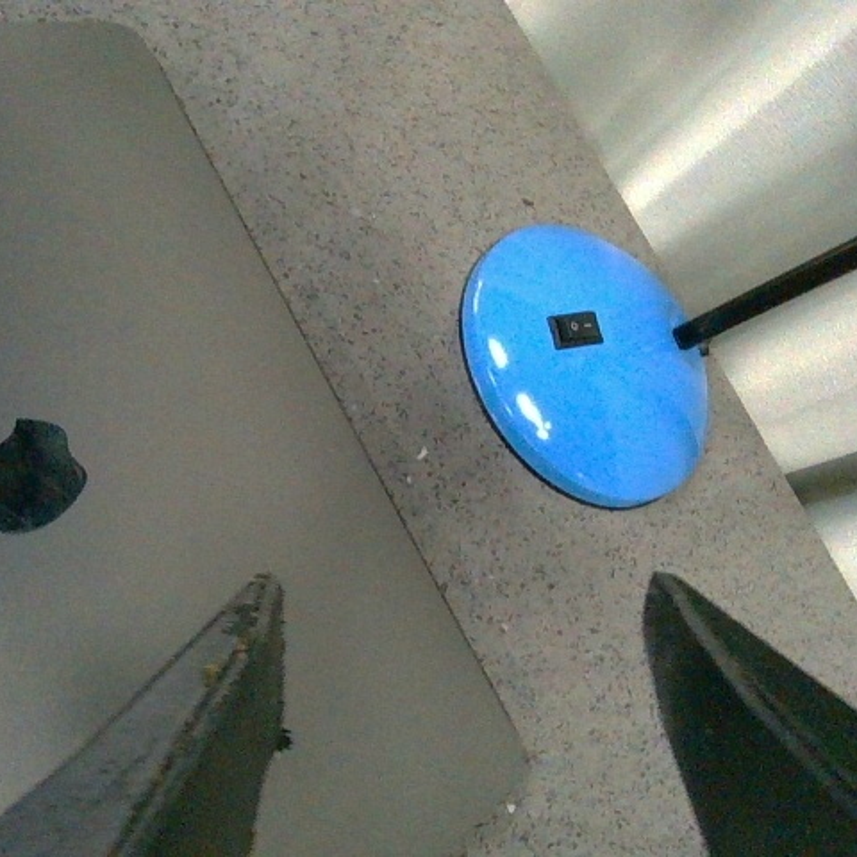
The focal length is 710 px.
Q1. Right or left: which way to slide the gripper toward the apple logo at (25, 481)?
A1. Relative to the gripper, the apple logo at (25, 481) is on the left.

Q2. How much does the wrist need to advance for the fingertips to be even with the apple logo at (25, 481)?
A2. Along where the gripper points, the separation between its tips and the apple logo at (25, 481) is 8.7 cm.

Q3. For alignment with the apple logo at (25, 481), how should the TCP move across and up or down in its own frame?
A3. The in-plane displacement from the gripper axis to the apple logo at (25, 481) amounts to 11.0 cm to the left and 3.9 cm down.

